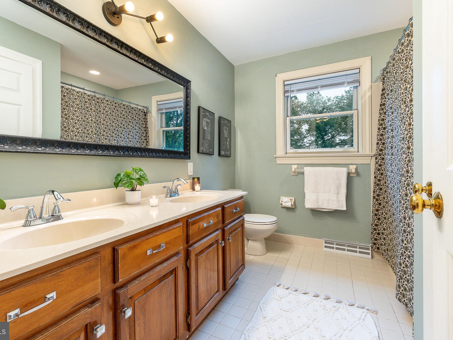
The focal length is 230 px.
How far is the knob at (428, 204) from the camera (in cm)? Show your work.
Opposite edges: (409, 204), (443, 204)
Physical span ~ 8.9 cm
Span in pixels = 443 - 409 = 34 px
Depth = focal length * physical span / span in pixels = 230 * 8.9 / 34 = 60.2 cm
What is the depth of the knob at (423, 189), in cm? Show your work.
Opposite edges: (412, 189), (432, 189)
Physical span ~ 8.3 cm
Span in pixels = 432 - 412 = 20 px
Depth = focal length * physical span / span in pixels = 230 * 8.3 / 20 = 95.5 cm
